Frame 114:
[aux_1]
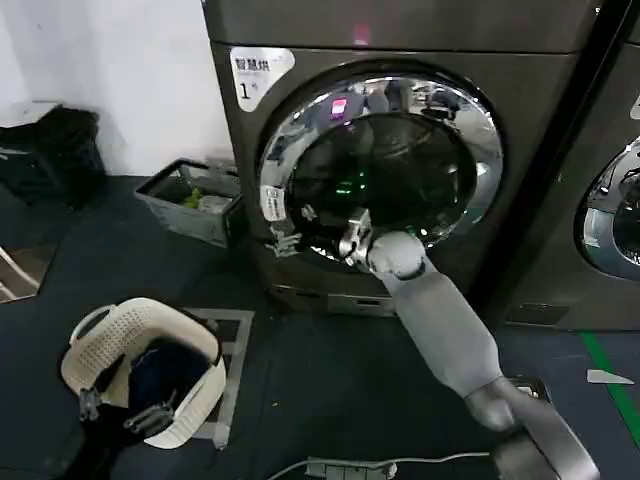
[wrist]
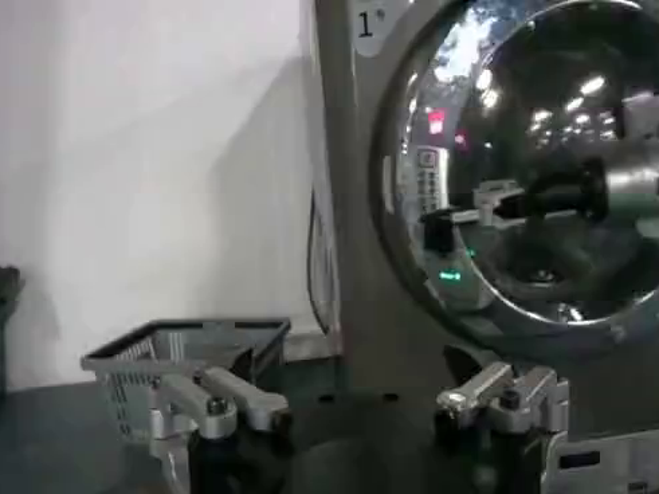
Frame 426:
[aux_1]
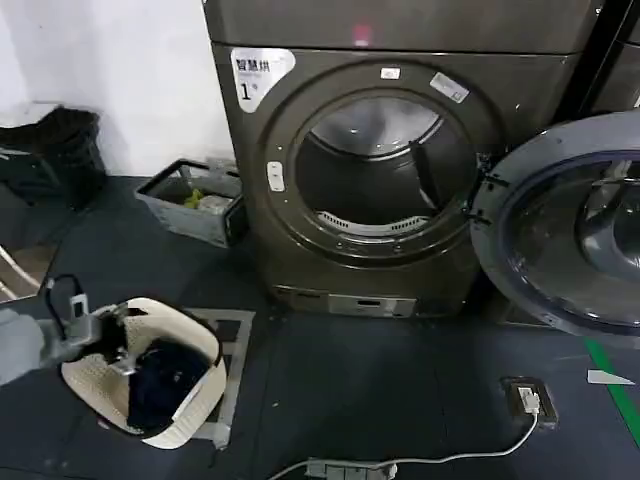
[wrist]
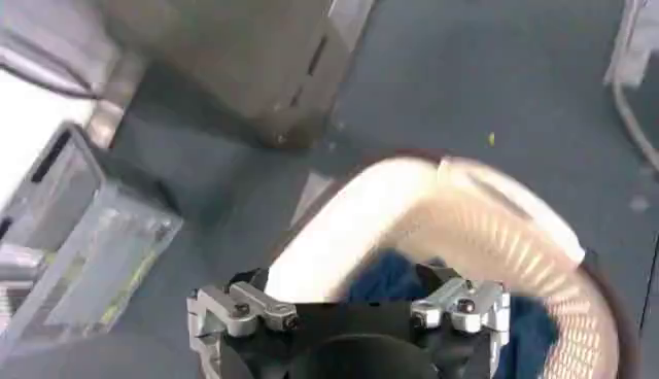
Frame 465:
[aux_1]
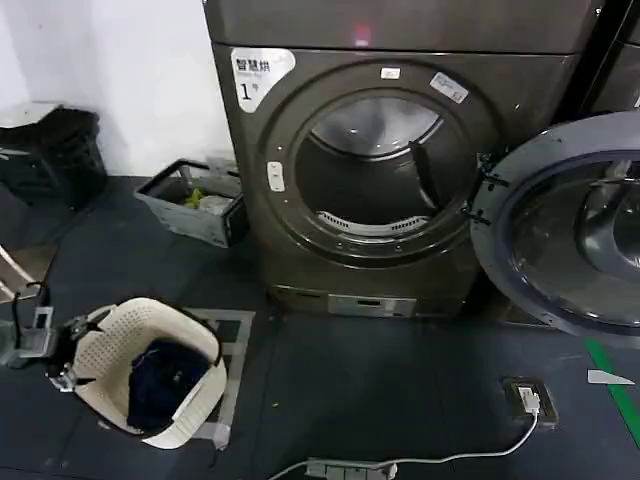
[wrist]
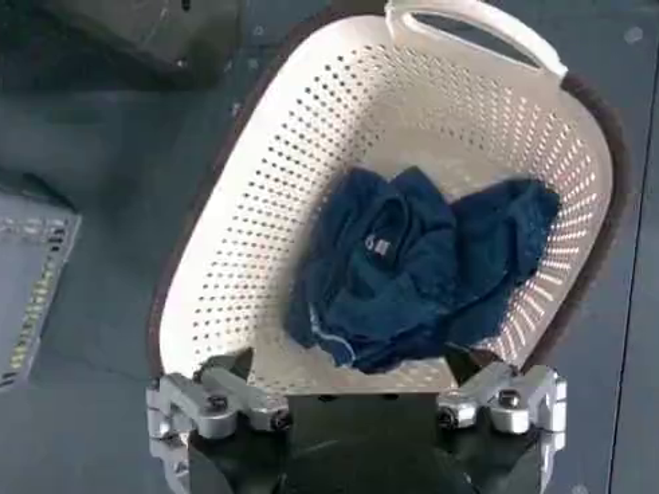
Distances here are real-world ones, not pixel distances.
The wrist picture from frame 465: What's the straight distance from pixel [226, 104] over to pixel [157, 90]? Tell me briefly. From pixel [226, 104] to pixel [157, 90] it is 0.100 metres.
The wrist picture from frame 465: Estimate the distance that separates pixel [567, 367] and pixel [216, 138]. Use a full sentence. The direct distance between pixel [567, 367] and pixel [216, 138] works out to 0.388 metres.
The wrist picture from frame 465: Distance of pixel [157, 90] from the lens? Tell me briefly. The camera depth at pixel [157, 90] is 0.504 metres.
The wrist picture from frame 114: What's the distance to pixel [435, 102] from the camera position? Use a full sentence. The distance from the camera to pixel [435, 102] comes out to 0.598 metres.
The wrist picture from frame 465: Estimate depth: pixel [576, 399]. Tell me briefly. The picture puts pixel [576, 399] at a depth of 0.330 metres.
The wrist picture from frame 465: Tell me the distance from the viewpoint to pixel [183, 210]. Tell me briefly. From the lens, pixel [183, 210] is about 0.487 metres away.
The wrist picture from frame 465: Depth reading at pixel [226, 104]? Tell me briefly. Along the camera's viewing axis, pixel [226, 104] is 0.465 metres out.
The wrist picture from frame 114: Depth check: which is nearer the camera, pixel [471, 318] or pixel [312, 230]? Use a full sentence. In the comparison between pixel [471, 318] and pixel [312, 230], the closer to the camera is pixel [471, 318].
